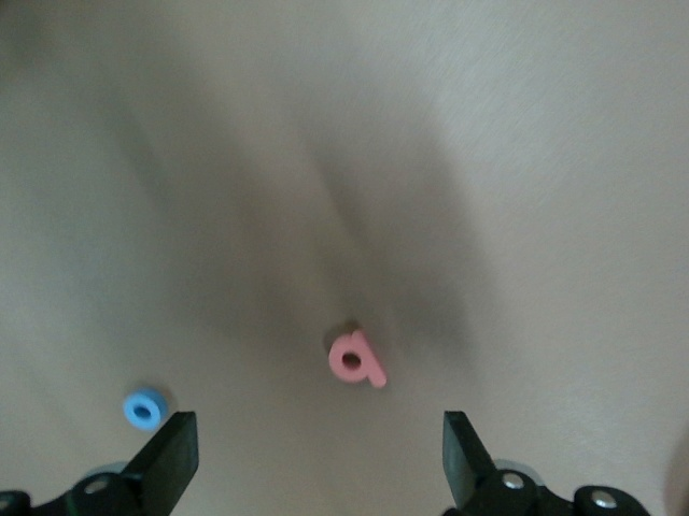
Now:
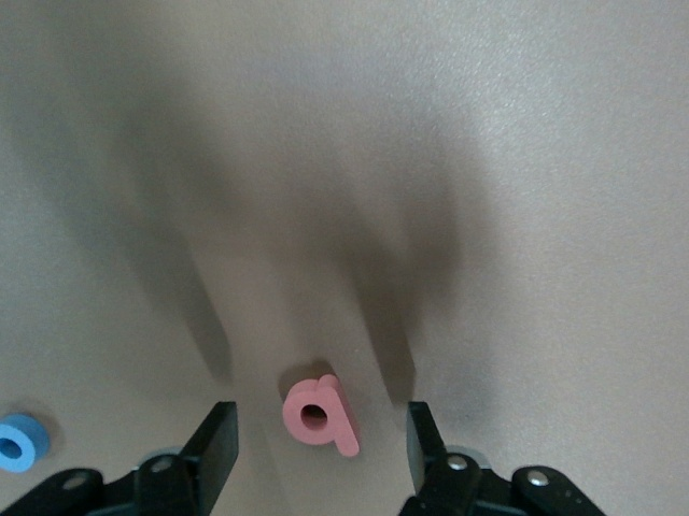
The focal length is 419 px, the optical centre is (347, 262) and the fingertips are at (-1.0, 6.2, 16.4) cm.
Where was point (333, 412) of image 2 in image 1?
[364, 357]
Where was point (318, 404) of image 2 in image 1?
[353, 352]
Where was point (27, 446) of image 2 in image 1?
[154, 409]
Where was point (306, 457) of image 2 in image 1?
[349, 393]
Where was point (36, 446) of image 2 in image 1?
[159, 408]
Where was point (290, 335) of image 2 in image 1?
[328, 305]
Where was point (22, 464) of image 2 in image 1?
[152, 424]
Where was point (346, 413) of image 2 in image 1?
[374, 356]
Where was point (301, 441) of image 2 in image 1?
[343, 380]
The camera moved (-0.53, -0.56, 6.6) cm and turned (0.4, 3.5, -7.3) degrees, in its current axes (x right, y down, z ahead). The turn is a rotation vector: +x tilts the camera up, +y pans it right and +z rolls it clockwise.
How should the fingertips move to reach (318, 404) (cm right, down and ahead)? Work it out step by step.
Match in image 1: (353, 352)
Lens distortion: small
Without the rotation = (353, 352) rotated by (-0.4, -3.5, 7.3) degrees = (316, 354)
Parallax in y = 354 - 404 = -50 px
Pixels from centre = 354 - 262 = 92 px
Depth = (focal length × move down - pixels from centre × move ahead) / parallax = (419 × (-0.56) - 92 × 6.6) / (-50) = (-234.64 - 607.2) / (-50) = -841.84 / (-50) = 16.8 cm
Right of the camera = (x - centre x) × depth / focal length = (318 - 347) × 16.8 / 419 = -1.2 cm
Down from the camera = (y - centre y) × depth / focal length = (404 - 262) × 16.8 / 419 = 5.7 cm
Offset = (right, down, depth) - fingertips = (-1.2, 5.7, 16.8) - (-1.0, 6.2, 16.4) = (-0.2, -0.5, 0.4) cm
Is that point where the fingertips would close? yes
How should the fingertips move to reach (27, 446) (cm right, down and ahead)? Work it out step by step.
Match in image 1: (154, 409)
Lens distortion: small
Without the rotation = (154, 409) rotated by (-0.4, -3.5, 7.3) degrees = (103, 389)
Parallax in x = 103 - 27 = 76 px
Pixels from centre = 103 - 347 = -244 px
Depth = (focal length × move right - pixels from centre × move ahead) / parallax = (419 × (-0.53) - (-244) × 6.6) / 76 = (-222.07 - (-1610.4)) / 76 = 1388.33 / 76 = 18.3 cm
Right of the camera ≈ -14.2 cm
Down from the camera ≈ 8.1 cm
Offset = (right, down, depth) - fingertips = (-14.2, 8.1, 18.3) - (-1.0, 6.2, 16.4) = (-13.2, 1.9, 1.9) cm
Is that point where the fingertips would close? no
